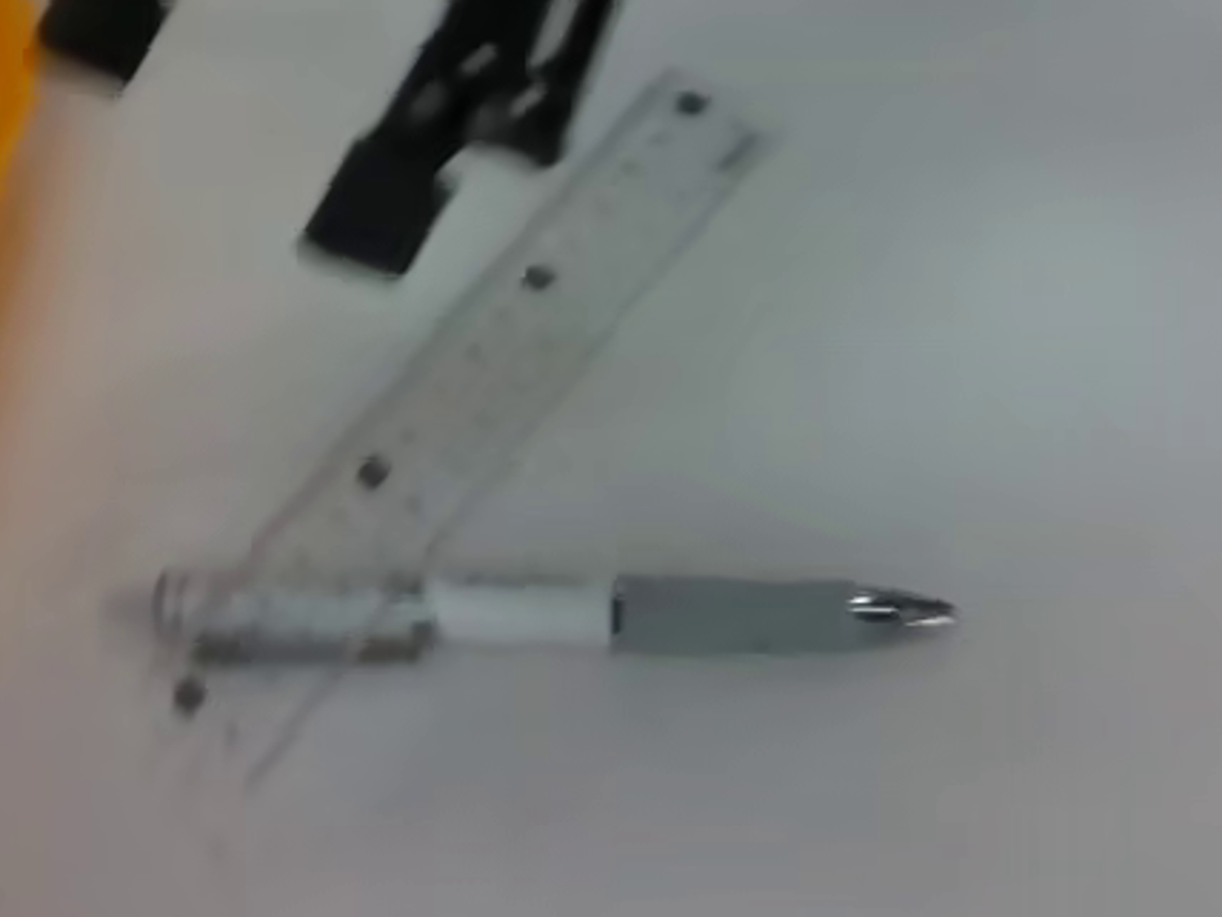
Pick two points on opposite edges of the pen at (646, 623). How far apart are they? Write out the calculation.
True size ≈ 14.0 cm
Edge pixels: (155, 619), (949, 627)
Size in the image = sqrt((949 - 155)^2 + (627 - 619)^2) = 794 px
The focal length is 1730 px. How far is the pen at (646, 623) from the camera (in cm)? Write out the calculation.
Depth = focal length * true size / size in the image = 1730 * 14.0 / 794 = 30.5 cm
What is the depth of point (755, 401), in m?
0.322
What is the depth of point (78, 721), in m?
0.320
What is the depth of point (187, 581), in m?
0.322
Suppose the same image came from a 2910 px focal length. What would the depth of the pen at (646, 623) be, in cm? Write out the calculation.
Depth = focal length * true size / size in the image = 2910 * 14.0 / 794 = 51.3 cm
